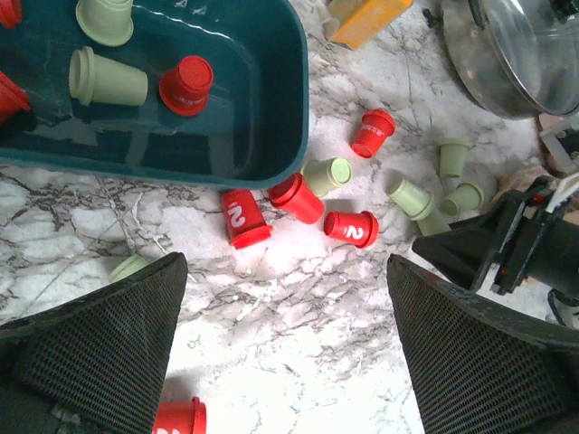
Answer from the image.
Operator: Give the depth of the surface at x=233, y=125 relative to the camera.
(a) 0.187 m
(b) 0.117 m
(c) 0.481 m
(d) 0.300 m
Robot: (d)
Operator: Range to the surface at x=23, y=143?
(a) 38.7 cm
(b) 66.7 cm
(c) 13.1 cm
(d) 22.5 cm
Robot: (d)
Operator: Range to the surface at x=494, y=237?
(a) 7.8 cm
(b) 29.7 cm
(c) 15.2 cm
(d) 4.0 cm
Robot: (b)
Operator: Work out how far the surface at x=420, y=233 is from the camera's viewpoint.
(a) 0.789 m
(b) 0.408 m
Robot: (b)
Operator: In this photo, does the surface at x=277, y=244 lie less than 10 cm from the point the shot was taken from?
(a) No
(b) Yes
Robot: (a)
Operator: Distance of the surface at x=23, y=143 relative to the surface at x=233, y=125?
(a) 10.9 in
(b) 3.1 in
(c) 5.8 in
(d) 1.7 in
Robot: (c)
